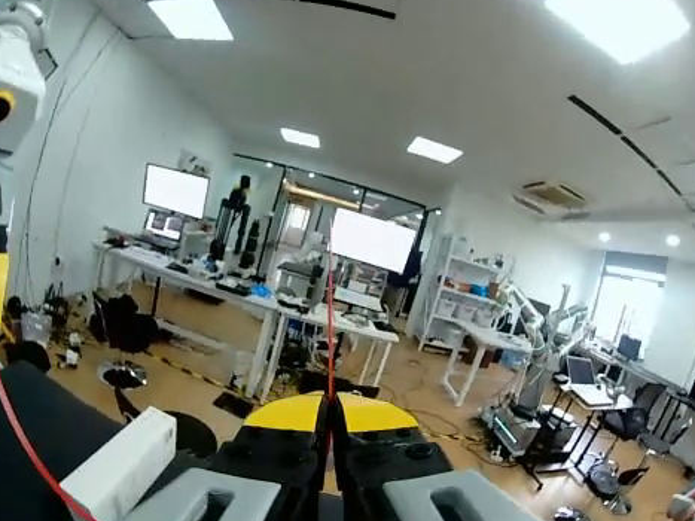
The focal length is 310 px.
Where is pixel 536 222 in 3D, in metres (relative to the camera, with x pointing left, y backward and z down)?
(-3.228, -4.628, -0.636)

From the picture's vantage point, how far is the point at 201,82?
301.7 centimetres

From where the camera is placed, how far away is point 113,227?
2742 millimetres

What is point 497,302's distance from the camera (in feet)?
8.487

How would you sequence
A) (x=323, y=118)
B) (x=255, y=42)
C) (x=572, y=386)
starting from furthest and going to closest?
(x=323, y=118) → (x=255, y=42) → (x=572, y=386)

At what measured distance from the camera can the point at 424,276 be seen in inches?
198.27

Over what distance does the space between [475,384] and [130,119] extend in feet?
16.407

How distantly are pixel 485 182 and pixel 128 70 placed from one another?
456.5cm

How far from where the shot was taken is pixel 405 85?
2296mm

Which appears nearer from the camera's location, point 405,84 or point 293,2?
point 293,2

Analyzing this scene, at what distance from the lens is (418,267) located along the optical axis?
5.082 meters

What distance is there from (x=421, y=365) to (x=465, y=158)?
2.620m

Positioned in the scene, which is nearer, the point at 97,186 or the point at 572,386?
the point at 572,386

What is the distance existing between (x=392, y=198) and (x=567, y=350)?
11.784 feet

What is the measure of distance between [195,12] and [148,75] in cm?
133.8

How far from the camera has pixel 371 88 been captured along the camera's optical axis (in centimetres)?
251.0

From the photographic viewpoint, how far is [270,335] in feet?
6.656

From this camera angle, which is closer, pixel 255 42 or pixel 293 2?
pixel 293 2

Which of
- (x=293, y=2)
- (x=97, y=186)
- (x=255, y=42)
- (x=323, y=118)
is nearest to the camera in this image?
(x=293, y=2)

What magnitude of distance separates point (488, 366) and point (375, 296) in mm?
3021

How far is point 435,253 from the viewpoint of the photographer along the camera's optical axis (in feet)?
15.925

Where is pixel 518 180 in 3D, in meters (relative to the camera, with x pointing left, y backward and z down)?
(-2.188, -3.482, -1.002)

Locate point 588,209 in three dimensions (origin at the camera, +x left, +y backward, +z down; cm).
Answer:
(-326.0, -326.6, -67.8)
